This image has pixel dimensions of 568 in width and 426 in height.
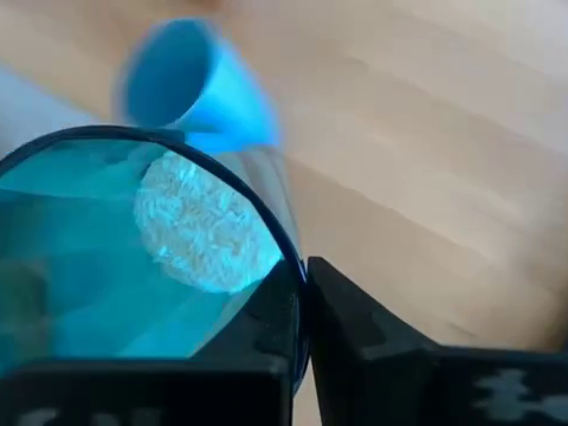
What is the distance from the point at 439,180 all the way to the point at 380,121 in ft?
0.21

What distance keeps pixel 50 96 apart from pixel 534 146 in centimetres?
40.9

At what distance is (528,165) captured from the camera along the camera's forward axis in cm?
29.3

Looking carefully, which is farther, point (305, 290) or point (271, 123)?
point (271, 123)

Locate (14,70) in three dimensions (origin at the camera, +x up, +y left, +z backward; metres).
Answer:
(0.136, 0.257, -0.348)

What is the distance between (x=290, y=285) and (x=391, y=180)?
240 millimetres

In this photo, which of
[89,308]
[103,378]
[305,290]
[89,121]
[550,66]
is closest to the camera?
[103,378]

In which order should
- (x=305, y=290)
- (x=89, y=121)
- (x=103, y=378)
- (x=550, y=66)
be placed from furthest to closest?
(x=89, y=121) → (x=550, y=66) → (x=305, y=290) → (x=103, y=378)

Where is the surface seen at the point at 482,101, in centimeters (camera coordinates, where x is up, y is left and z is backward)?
(8.4, -14.8, -29.6)

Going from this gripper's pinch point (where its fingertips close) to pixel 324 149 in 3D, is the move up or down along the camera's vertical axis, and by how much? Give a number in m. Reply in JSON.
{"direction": "up", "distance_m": 0.069}

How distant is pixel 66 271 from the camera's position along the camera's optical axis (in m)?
0.14

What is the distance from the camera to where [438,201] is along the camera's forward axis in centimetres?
30.2

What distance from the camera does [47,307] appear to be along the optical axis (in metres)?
0.13

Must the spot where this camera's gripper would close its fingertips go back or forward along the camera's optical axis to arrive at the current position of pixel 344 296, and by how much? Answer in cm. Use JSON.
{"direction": "back", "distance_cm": 3.2}

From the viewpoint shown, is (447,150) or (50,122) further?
(50,122)

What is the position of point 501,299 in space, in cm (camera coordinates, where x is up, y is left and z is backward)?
(-6.5, -16.3, -29.8)

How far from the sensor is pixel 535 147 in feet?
0.96

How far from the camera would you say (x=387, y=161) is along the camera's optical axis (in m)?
0.31

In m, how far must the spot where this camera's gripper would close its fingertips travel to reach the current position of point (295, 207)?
0.21

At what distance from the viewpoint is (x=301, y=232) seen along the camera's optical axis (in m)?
0.32

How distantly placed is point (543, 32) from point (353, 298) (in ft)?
1.02

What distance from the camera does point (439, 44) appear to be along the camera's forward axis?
0.978 ft

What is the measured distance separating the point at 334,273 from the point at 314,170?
22.8cm

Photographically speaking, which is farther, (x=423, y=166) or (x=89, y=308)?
(x=423, y=166)

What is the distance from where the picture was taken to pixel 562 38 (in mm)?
287

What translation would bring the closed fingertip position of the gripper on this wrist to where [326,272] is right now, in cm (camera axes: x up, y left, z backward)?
(0.4, -0.6, 1.8)

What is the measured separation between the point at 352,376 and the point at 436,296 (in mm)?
266
